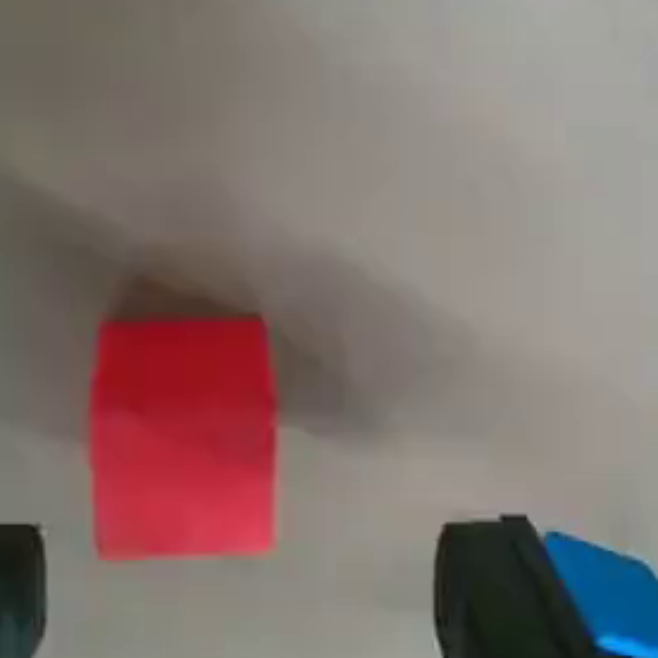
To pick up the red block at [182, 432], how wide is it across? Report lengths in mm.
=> Approximately 34 millimetres.
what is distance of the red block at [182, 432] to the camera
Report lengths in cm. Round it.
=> Close to 17 centimetres.
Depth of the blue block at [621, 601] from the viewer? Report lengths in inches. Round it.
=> Roughly 9 inches from the viewpoint.
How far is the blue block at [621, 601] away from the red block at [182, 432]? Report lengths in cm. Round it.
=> Somewhere around 13 centimetres.
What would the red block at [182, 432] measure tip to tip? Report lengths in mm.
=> 48 millimetres.
